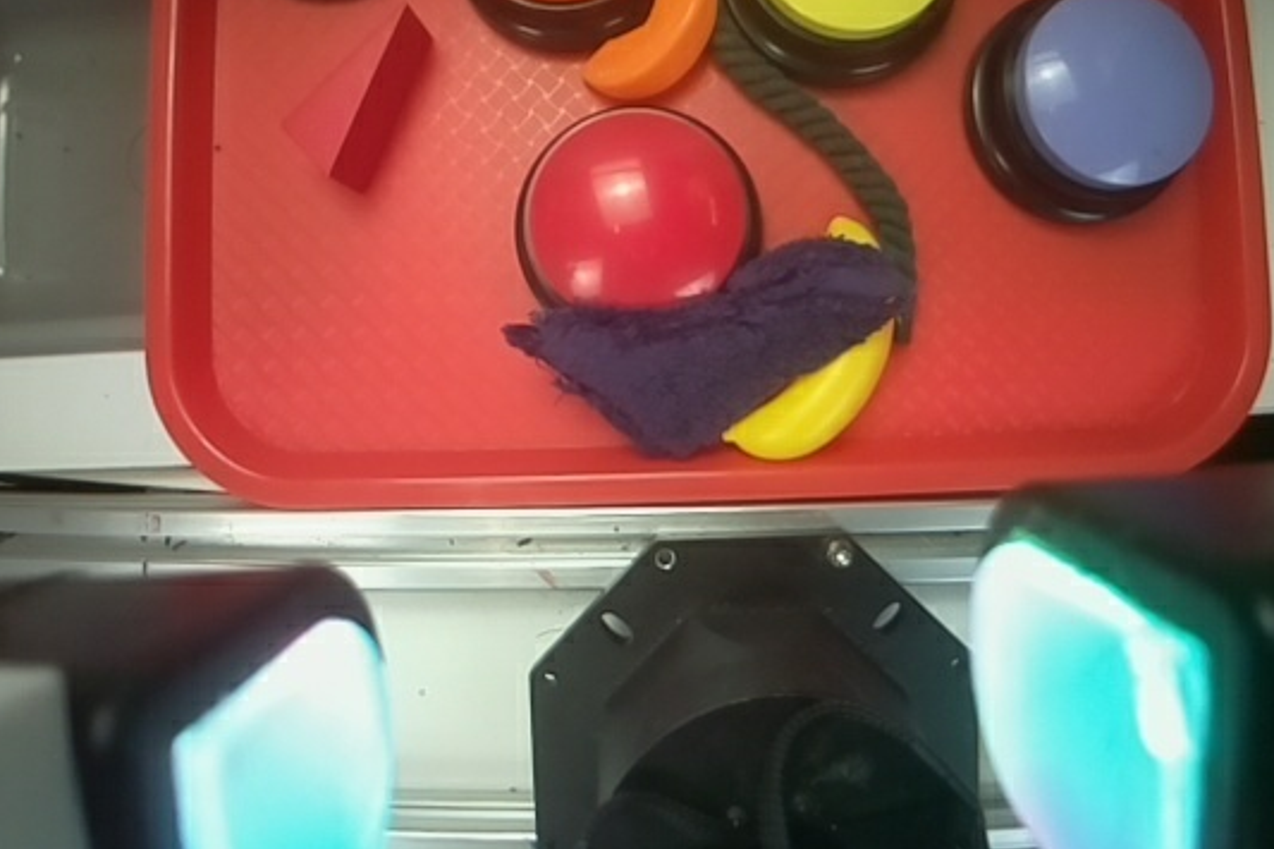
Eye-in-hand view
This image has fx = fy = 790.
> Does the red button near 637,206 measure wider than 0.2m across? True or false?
false
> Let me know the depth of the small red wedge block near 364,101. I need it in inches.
It's roughly 10.4in from the lens.
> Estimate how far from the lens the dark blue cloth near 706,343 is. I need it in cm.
Estimated at 24.5cm.
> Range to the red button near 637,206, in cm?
About 25.4cm.
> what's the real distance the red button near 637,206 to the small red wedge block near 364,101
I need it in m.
About 0.102m apart.
